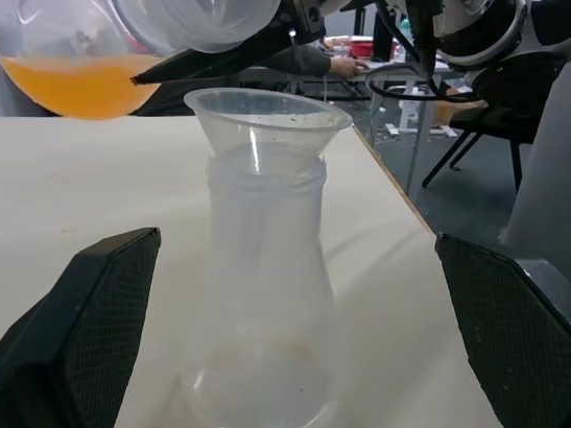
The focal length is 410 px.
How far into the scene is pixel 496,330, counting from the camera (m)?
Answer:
0.08
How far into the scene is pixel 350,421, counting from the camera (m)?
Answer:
0.20
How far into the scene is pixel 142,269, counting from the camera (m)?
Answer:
0.09
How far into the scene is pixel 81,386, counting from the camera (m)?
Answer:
0.06
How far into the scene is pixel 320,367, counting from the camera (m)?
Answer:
0.22
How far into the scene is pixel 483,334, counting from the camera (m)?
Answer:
0.08
